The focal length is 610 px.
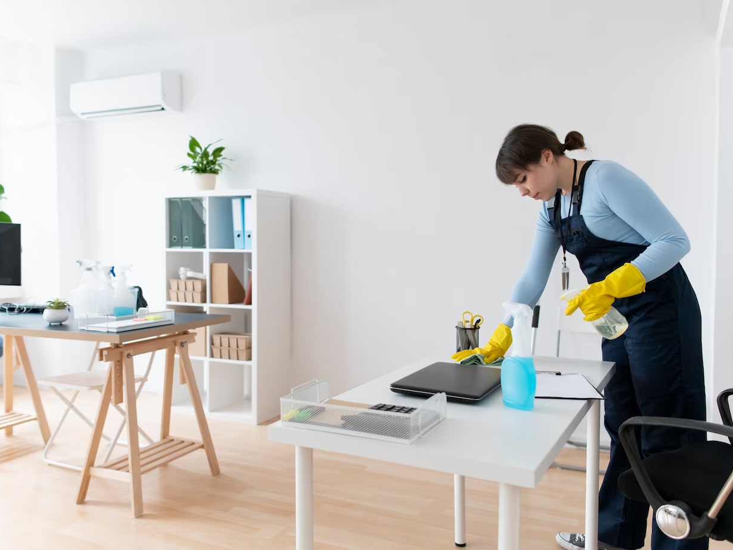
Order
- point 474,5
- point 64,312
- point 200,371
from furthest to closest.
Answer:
point 200,371 > point 474,5 > point 64,312

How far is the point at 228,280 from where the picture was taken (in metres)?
4.08

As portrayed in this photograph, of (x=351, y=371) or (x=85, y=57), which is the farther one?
(x=85, y=57)

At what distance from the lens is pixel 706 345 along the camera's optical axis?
3372 millimetres

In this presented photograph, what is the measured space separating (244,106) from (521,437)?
3707 millimetres

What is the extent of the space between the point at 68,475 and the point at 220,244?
1.74 meters

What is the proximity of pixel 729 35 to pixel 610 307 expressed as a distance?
2.00m

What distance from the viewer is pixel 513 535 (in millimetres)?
1164

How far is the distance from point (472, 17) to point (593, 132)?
3.34 feet

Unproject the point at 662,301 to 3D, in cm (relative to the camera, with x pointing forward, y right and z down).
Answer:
(186, 88, 8)

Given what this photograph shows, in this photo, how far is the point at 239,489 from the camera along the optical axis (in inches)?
116

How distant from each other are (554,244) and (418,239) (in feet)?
6.00

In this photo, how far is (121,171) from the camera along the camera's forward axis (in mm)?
4870

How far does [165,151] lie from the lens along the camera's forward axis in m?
4.70

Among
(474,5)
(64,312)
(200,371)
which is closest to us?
(64,312)

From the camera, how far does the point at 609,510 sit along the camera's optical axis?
7.32 feet

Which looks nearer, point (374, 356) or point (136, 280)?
point (374, 356)

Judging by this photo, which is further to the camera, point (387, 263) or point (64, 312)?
point (387, 263)

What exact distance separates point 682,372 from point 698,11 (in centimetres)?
232

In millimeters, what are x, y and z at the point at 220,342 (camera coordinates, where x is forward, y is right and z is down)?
(4103, -987, 454)

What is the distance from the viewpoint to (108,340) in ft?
8.53

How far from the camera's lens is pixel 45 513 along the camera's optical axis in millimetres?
2663

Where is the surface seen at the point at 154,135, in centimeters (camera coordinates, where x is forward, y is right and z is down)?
(473, -165, -109)
